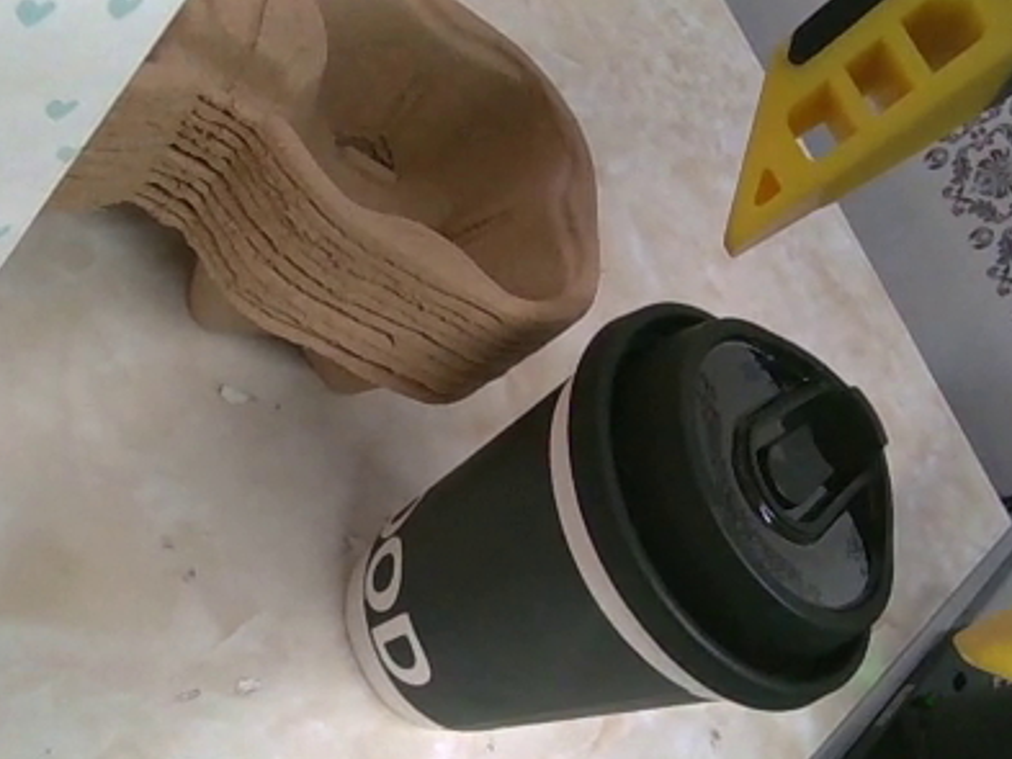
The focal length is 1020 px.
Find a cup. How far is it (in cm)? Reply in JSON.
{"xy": [506, 575], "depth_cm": 21.7}
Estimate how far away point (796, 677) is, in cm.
19.8
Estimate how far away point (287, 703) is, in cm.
25.5
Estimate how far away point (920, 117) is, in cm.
17.3
